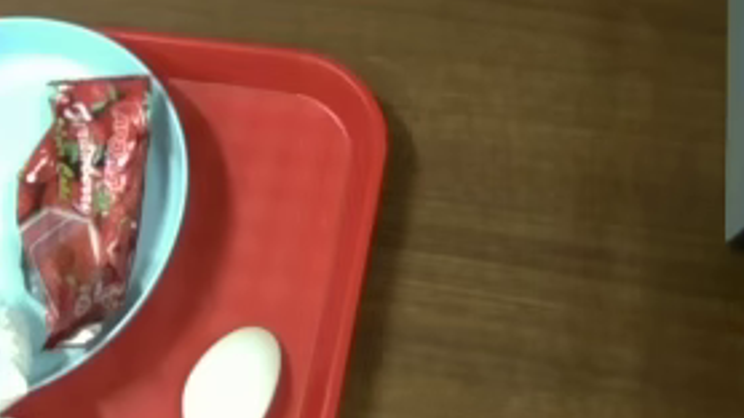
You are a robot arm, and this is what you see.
Query: Of the left or right border of the picture, which does the red wrapper sit nearer to?
[A] right
[B] left
Result: [B] left
Query: With the gripper at the image centre, which of its sides is less likely to bump the red wrapper, left or right?
[A] left
[B] right
Result: [B] right
